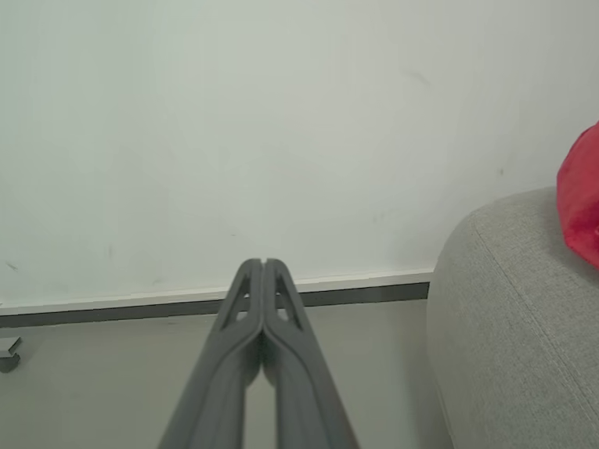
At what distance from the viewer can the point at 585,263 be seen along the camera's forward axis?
0.30m

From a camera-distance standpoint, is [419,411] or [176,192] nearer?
[419,411]

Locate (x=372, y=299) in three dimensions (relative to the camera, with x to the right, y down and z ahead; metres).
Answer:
(0.148, 0.154, 0.803)

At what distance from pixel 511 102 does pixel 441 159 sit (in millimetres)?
124

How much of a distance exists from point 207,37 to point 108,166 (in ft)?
0.97

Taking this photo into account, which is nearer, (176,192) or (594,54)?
(594,54)

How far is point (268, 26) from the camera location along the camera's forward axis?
568 mm

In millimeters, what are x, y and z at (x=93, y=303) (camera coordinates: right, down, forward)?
(-484, 185, 854)

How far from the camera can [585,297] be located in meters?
0.28

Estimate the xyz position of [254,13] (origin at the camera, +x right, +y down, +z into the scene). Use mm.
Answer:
(-66, -302, 561)

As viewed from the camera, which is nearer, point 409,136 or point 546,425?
point 546,425

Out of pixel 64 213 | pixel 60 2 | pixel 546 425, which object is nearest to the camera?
pixel 546 425

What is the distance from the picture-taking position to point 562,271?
0.31m

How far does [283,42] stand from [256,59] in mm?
46

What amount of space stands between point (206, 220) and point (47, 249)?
0.38m

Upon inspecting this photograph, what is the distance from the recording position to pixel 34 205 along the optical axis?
2.429 ft

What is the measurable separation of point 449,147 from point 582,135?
0.31 metres

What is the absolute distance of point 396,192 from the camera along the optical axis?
68.6 cm

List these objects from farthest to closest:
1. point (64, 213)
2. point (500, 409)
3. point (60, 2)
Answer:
point (64, 213)
point (60, 2)
point (500, 409)

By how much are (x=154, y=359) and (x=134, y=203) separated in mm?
324

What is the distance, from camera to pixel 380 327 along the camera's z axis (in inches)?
29.47

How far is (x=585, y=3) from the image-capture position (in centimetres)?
53.6

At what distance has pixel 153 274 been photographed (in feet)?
2.66
